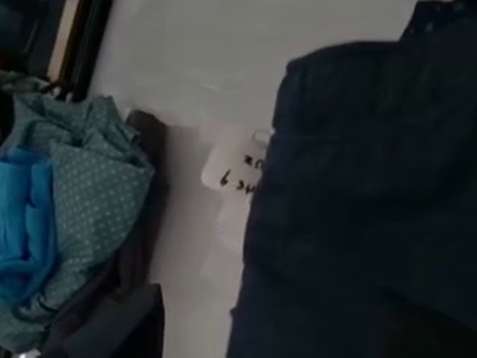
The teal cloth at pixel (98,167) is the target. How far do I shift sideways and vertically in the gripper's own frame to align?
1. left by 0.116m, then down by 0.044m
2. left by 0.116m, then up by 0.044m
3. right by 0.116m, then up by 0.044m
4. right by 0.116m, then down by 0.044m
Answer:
1
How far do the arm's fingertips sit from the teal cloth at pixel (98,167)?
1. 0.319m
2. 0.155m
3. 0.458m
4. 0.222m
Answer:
1
